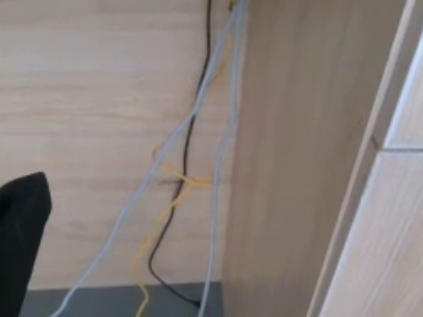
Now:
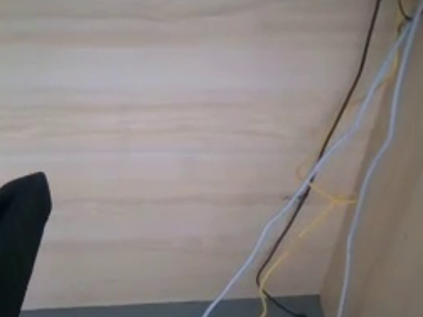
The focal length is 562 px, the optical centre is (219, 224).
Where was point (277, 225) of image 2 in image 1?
[159, 210]
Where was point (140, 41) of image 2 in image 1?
out of view
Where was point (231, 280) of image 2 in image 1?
[127, 266]
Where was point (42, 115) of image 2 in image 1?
out of view
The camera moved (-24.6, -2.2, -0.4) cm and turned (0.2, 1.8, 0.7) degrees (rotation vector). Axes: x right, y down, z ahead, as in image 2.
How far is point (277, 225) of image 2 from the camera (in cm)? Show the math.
Match in image 1: (159, 210)
Lens distortion: small
Corrected for the turn = (159, 210) rotated by (-0.2, -1.8, -0.7) degrees = (141, 213)
Parallax in x = 141 − 277 = -136 px
Pixels from centre = 141 − 219 = -78 px
Depth = (focal length × move right − pixels from centre × move ahead) / parallax = (562 × (-24.6) − (-78) × (-0.4)) / (-136) = (-13825.2 − 31.2) / (-136) = -13856.4 / (-136) = 101.9 cm
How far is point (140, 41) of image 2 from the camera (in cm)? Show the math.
Match in image 1: out of view, so can't triangulate
Estimated depth ≈ 74.2 cm
